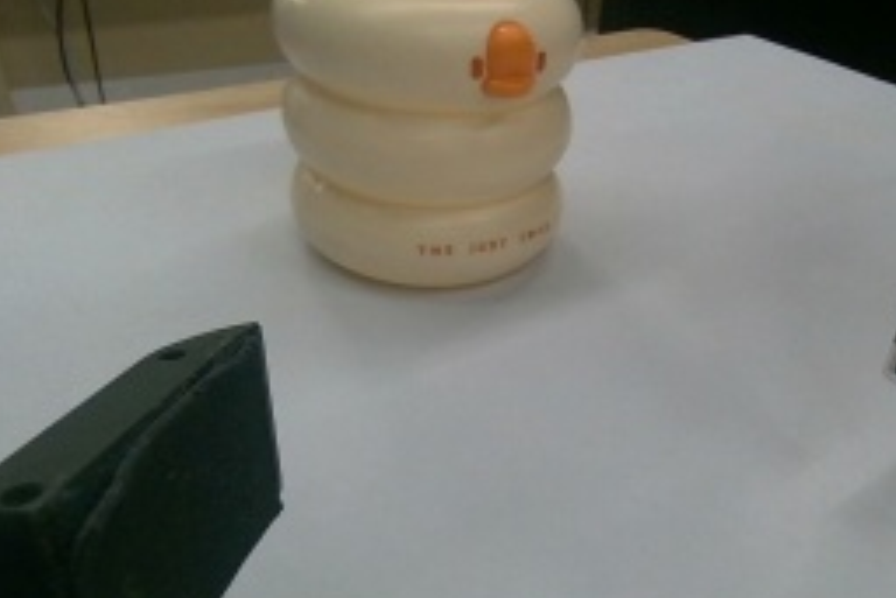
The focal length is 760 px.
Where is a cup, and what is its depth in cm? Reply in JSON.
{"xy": [428, 33], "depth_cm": 22.1}
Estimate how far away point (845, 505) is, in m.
0.214
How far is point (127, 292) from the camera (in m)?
0.260
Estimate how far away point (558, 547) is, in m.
0.192
